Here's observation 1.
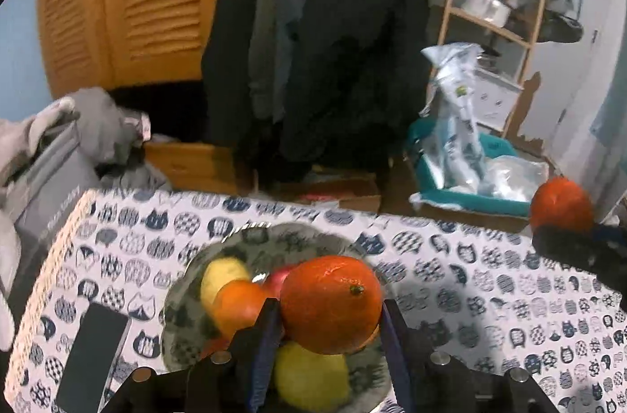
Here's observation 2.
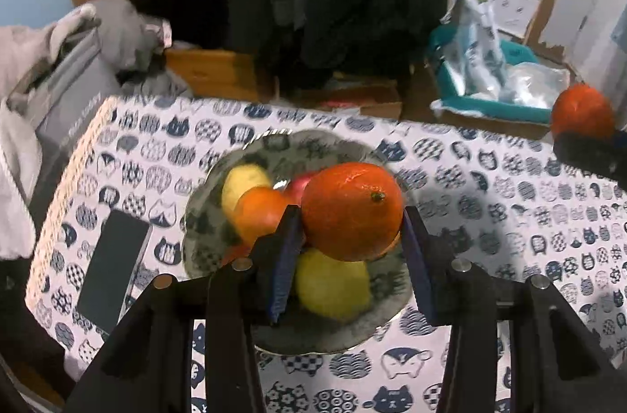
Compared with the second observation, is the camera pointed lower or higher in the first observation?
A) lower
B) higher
B
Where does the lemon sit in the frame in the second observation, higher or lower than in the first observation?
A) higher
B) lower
A
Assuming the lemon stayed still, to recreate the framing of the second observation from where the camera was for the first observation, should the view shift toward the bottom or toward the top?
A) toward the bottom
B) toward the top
A
